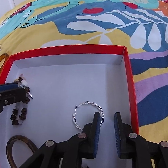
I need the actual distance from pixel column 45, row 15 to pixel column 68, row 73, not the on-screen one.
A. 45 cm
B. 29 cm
B

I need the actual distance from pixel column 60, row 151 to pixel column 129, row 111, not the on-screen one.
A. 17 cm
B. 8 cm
B

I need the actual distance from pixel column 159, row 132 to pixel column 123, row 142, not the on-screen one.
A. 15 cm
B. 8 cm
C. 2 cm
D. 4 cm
B

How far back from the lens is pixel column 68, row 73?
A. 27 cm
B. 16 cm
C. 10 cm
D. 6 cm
B

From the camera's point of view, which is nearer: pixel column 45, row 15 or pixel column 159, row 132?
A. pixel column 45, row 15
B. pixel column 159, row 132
B

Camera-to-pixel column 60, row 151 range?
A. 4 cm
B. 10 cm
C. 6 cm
C

